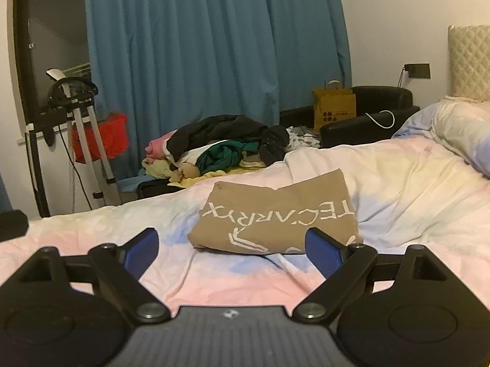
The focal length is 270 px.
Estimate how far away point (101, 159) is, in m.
1.242
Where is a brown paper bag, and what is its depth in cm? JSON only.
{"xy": [241, 218], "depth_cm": 46.2}
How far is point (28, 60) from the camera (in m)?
1.398
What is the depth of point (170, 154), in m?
1.311
